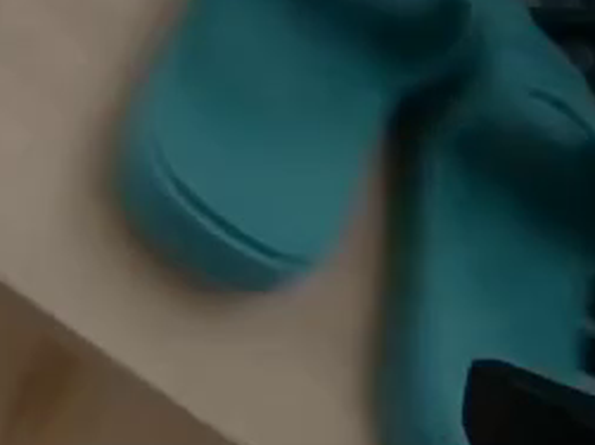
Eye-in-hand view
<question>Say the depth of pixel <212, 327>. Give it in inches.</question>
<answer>Roughly 10.1 in.</answer>
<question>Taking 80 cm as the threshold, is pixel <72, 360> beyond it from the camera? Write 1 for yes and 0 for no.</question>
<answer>0</answer>
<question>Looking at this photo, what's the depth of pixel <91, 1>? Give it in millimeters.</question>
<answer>Somewhere near 286 mm.</answer>
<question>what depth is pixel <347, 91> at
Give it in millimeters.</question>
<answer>305 mm, roughly.</answer>
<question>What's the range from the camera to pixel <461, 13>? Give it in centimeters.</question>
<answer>31.0 cm, roughly.</answer>
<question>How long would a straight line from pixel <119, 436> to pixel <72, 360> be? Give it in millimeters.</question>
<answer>They're about 46 mm apart.</answer>
